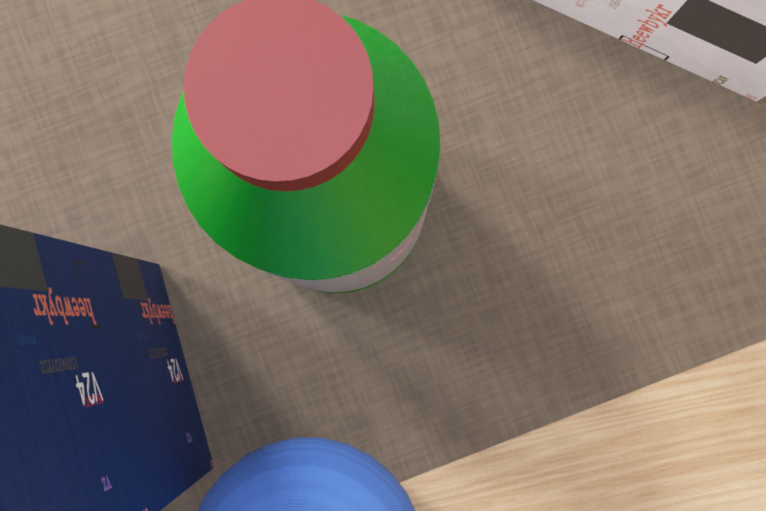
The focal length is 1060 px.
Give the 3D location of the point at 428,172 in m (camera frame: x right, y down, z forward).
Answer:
(0.009, -0.017, 0.215)

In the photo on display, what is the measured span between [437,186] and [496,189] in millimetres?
19

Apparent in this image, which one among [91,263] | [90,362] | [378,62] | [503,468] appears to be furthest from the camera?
[503,468]

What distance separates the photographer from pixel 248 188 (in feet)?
0.62

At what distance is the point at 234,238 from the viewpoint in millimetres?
211

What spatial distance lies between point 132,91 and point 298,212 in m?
0.17

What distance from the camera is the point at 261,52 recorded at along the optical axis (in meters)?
0.17

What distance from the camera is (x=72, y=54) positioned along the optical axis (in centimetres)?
34.2

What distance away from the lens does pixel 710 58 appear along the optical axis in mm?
320

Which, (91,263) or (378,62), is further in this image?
(91,263)

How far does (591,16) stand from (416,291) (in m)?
0.10

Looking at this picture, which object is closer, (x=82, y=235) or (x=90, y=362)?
(x=90, y=362)

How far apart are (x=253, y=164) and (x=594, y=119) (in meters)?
0.20

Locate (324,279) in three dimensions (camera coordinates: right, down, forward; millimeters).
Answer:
(-13, 5, 235)

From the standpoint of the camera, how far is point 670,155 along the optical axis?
1.109 feet

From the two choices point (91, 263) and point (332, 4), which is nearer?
point (91, 263)

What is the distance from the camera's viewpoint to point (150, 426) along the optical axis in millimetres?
269

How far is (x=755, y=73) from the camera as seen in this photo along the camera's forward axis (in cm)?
31.6

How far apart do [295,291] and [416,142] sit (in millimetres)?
138

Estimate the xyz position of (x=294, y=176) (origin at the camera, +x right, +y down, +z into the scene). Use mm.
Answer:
(-14, -12, 167)

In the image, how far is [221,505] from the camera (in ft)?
0.92

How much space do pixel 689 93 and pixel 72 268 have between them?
0.20m

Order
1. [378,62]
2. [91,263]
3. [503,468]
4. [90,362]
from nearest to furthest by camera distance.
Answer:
[378,62]
[90,362]
[91,263]
[503,468]
